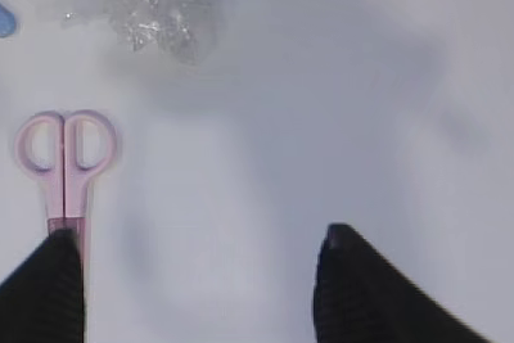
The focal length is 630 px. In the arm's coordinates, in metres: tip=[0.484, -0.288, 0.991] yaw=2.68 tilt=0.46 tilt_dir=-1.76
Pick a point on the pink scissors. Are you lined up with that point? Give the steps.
Pink scissors: at (66, 180)
Going straight down, the gripper lands at: (240, 166)
Gap right in the image ≈ -0.090 m
Gap up in the image ≈ -0.007 m
Image right, in the arm's axes = (cos(yaw), sin(yaw)) = (cos(2.68), sin(2.68)) = (-0.895, 0.445)
Image up, in the arm's axes = (-sin(yaw), cos(yaw)) = (-0.445, -0.895)
Move = gap right * image right + gap up * image up = -0.090 * (-0.895, 0.445) + (-0.007) * (-0.445, -0.895) = (0.084, -0.034) m
Goal = tip + move = (0.484, -0.288) + (0.084, -0.034) = (0.568, -0.322) m
Distance to move = sqrt(0.084^2 + (-0.034)^2) = 0.091 m
Lined up (within 0.02 m)? 0.091 >= 0.02, so no
